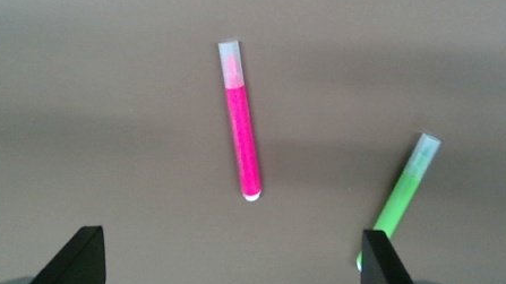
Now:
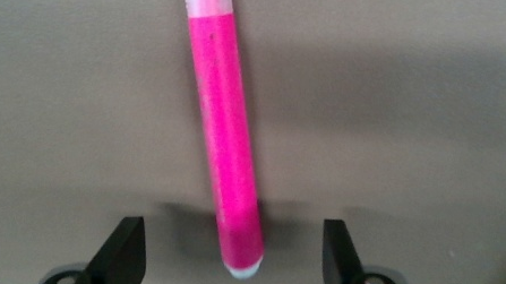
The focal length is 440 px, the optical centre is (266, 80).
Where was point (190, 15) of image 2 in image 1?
[226, 87]
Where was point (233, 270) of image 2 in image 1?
[247, 197]
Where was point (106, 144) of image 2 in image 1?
[189, 142]
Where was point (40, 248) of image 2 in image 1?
[157, 191]
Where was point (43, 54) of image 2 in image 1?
[161, 103]
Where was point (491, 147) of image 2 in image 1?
[363, 139]
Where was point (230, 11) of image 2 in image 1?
[243, 85]
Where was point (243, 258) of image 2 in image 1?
[252, 191]
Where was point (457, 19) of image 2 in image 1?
[342, 84]
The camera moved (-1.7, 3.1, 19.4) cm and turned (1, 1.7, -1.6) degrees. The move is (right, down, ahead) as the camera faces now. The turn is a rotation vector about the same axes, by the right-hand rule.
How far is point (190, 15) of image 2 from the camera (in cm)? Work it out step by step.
In image 1: (226, 87)
Lens distortion: small
With the camera's turn undone = (226, 87) rotated by (-1, -1.7, 1.6) degrees = (212, 93)
Parallax in y = 93 - 15 = 78 px
Pixels from centre = 93 - 80 = 13 px
Depth = (focal length × move down - pixels from centre × move ahead) / parallax = (440 × 3.1 - 13 × 19.4) / 78 = (1364 - 252.2) / 78 = 1111.8 / 78 = 14.3 cm
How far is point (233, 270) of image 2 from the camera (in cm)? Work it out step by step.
In image 1: (247, 197)
Lens distortion: small
With the camera's turn undone = (247, 197) rotated by (-1, -1.7, 1.6) degrees = (230, 205)
Parallax in y = 205 - 270 = -65 px
Pixels from centre = 205 - 80 = 125 px
Depth = (focal length × move down - pixels from centre × move ahead) / parallax = (440 × 3.1 - 125 × 19.4) / (-65) = (1364 - 2425) / (-65) = -1061 / (-65) = 16.3 cm
